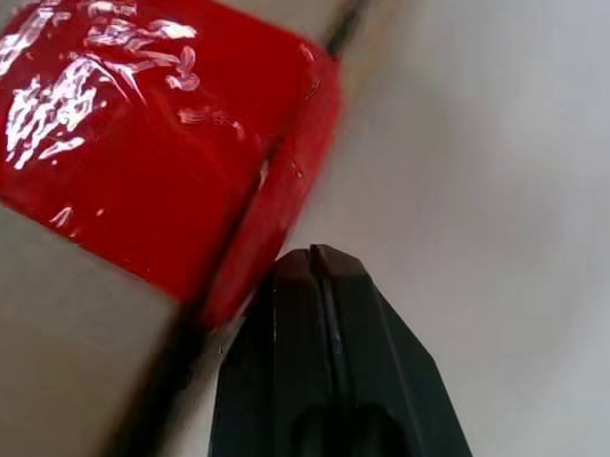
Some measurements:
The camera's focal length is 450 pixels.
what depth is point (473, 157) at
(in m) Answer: 0.131 meters
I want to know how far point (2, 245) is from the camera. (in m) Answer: 0.066 meters
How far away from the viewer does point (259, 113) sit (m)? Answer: 0.066 meters
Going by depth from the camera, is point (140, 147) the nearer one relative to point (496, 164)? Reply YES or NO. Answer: YES
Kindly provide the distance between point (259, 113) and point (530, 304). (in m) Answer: 0.095 meters
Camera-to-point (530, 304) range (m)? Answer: 0.122 meters
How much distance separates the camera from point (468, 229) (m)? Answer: 0.126 meters
